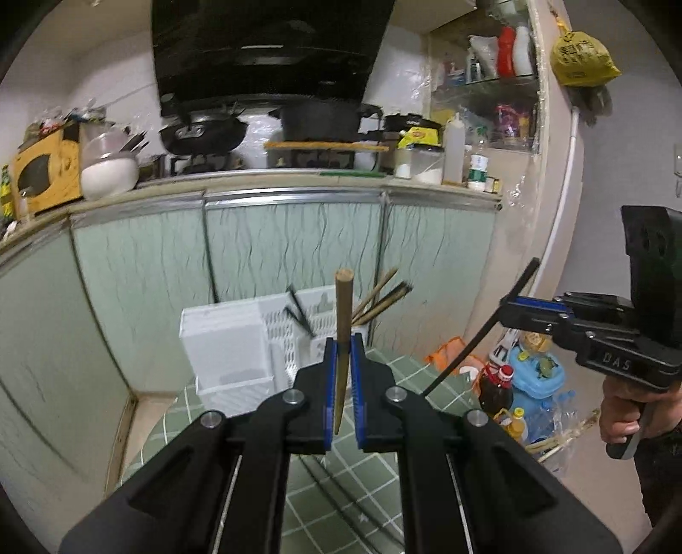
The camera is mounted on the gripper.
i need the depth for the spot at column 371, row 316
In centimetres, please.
32.7cm

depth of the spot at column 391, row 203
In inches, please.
25.5in

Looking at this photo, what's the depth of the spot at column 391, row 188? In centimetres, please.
63.6cm

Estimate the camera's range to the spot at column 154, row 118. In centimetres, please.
77.1cm

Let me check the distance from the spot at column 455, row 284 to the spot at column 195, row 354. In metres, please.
0.805m

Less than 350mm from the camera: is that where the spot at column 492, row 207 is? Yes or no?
No

